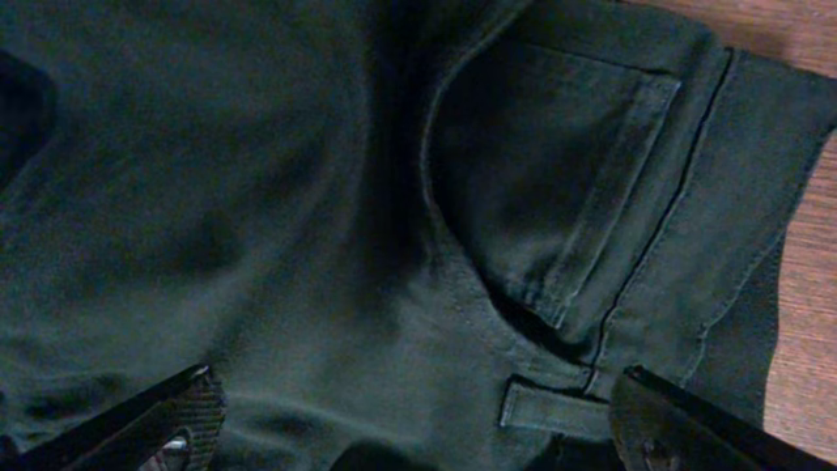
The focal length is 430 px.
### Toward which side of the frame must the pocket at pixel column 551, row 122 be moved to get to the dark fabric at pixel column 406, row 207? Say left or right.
Left.

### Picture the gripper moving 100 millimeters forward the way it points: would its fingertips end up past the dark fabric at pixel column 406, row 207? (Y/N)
Y.

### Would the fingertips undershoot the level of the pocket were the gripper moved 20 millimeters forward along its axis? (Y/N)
Y.

